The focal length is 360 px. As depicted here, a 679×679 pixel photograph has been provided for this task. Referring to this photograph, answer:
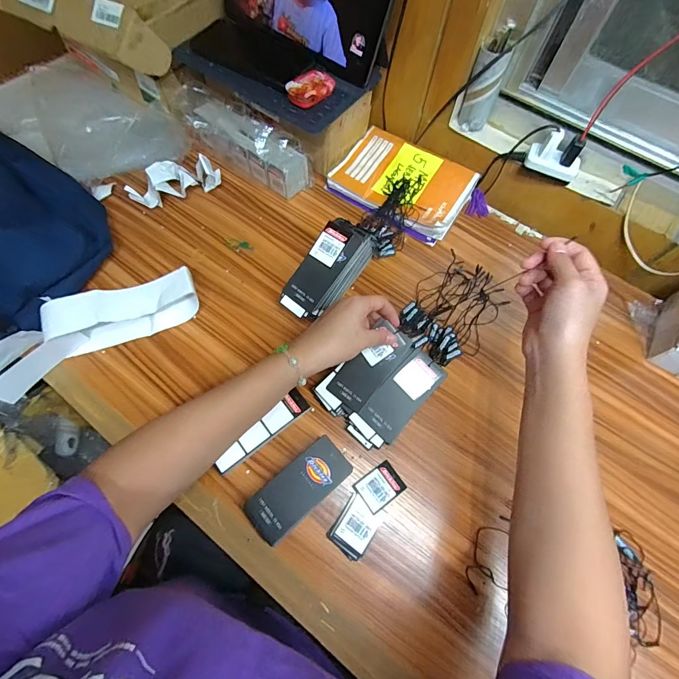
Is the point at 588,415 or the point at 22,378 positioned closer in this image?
the point at 588,415

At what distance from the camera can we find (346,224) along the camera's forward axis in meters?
0.445

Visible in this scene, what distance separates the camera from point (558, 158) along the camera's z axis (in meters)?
0.506

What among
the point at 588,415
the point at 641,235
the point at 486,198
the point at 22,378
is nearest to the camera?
the point at 588,415

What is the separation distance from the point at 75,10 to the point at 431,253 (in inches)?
23.85

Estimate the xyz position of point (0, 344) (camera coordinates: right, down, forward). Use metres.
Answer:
(-0.389, 0.006, 0.414)

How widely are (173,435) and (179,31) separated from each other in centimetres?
58.2

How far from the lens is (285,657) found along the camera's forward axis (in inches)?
10.25

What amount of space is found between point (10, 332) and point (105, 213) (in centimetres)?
21.6

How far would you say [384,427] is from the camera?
0.421 metres

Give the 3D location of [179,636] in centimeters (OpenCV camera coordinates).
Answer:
(-10.0, 18.5, 22.4)

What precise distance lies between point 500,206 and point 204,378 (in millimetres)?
533

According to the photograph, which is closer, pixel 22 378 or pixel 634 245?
pixel 22 378

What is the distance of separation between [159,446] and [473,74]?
59.3 centimetres

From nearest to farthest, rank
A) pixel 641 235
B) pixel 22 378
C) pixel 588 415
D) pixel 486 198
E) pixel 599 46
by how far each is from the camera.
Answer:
pixel 588 415 → pixel 22 378 → pixel 599 46 → pixel 641 235 → pixel 486 198

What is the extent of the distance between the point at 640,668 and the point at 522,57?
0.721m

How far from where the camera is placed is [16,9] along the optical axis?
545mm

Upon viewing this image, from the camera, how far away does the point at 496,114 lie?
1.802 feet

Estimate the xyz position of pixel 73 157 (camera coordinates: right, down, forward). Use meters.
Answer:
(-0.397, -0.272, 0.537)

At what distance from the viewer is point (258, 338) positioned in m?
0.474

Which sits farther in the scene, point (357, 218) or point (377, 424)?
point (357, 218)

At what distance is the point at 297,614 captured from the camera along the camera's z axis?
35.7 cm

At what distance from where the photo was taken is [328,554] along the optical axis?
376 millimetres
